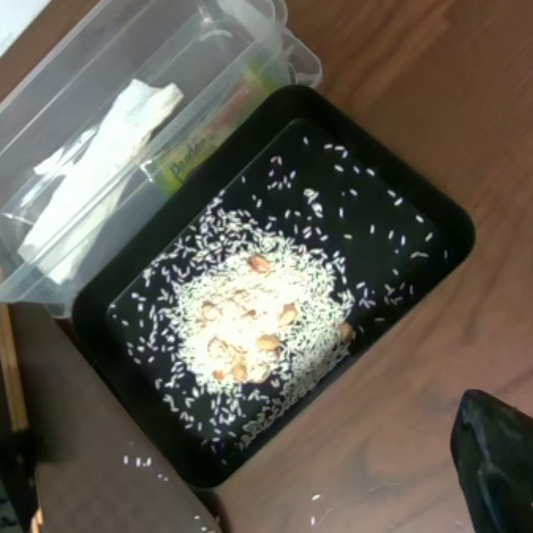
[request] Depth reading at the black tray near <435, 217>?
[reply] roughly 37.1 cm
[request] For alignment with the black tray near <435, 217>, what lateral step should the arm take?
[reply] 17.4 cm to the right
